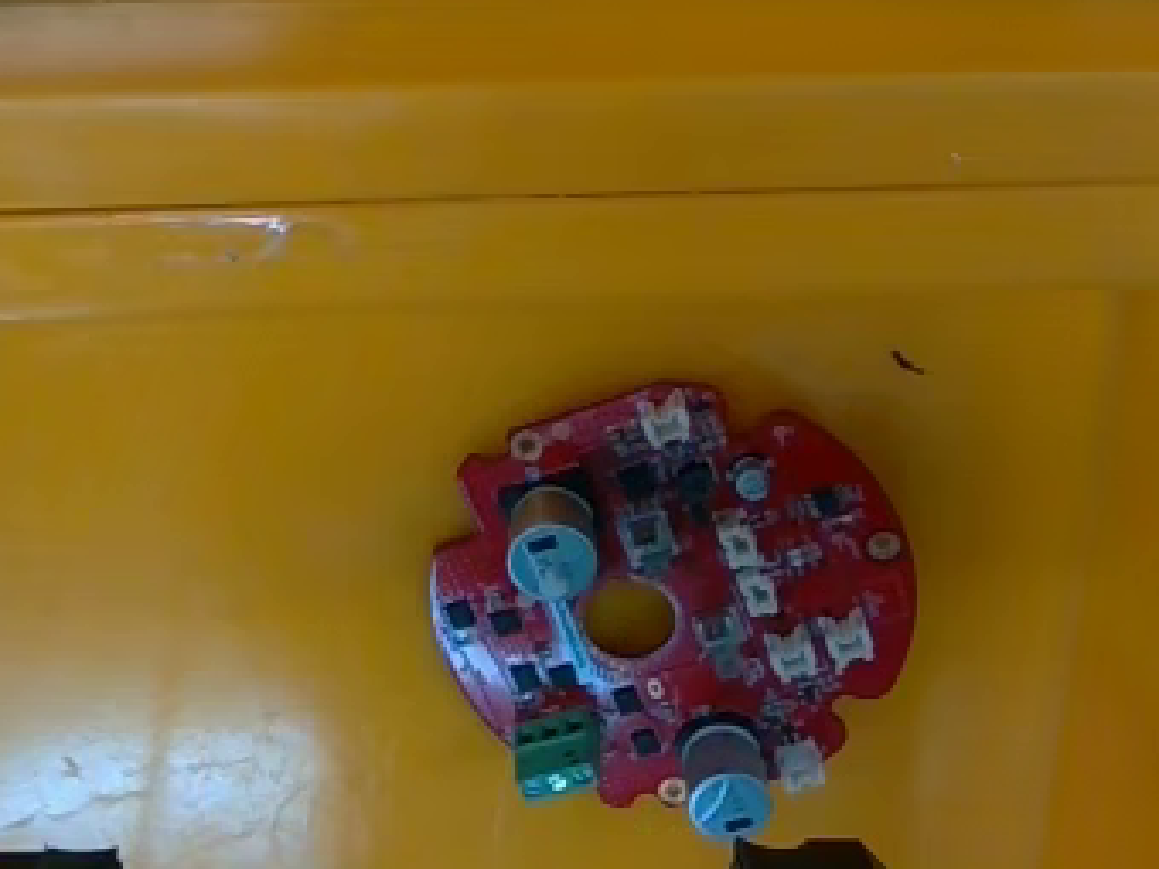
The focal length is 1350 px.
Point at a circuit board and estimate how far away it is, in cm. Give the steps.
Location: (775, 574)
Endpoints: (433, 622), (910, 564)
Span in the image = √((910 − 433)² + (622 − 564)²) = 481 px
True span ≈ 9.2 cm
Distance from the camera = focal length × true span / span in the image = 1350 × 9.2 / 481 = 25.8 cm
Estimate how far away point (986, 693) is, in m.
0.276
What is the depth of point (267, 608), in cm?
26.2
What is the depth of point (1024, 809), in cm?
28.5
